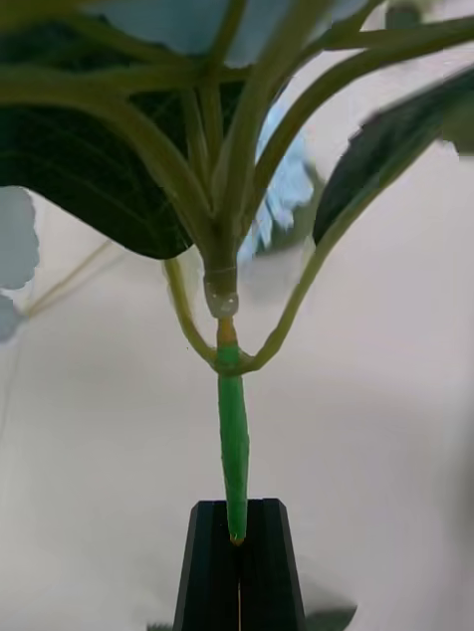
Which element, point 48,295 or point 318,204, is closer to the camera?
point 318,204

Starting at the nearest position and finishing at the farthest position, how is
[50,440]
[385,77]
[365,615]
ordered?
[365,615] → [385,77] → [50,440]

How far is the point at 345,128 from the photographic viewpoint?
30.8 centimetres

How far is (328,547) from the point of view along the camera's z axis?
282 millimetres

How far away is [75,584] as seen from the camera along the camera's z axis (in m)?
0.321

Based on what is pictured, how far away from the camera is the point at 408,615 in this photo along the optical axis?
26.6 cm

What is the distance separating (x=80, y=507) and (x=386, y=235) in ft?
1.091

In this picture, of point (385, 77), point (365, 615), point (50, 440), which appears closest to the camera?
point (365, 615)

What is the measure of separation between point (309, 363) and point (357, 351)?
37 millimetres

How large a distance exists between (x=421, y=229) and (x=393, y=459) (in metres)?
0.168

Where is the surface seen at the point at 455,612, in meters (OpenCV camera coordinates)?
(0.146, 0.199, 0.261)

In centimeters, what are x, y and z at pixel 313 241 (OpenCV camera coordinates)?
(5.8, -5.7, 30.2)

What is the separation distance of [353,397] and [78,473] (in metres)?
0.237

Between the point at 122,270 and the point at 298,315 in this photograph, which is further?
the point at 122,270

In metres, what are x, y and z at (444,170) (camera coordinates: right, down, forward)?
(0.153, -0.107, 0.289)

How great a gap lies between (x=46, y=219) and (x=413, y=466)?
371mm

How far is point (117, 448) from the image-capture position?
0.324 m

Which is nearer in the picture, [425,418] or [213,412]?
[425,418]

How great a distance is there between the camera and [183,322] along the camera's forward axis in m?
0.321

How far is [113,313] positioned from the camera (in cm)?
33.7

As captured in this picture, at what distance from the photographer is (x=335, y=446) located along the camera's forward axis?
0.943 ft

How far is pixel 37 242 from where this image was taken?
0.361 m

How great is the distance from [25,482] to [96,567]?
0.096m
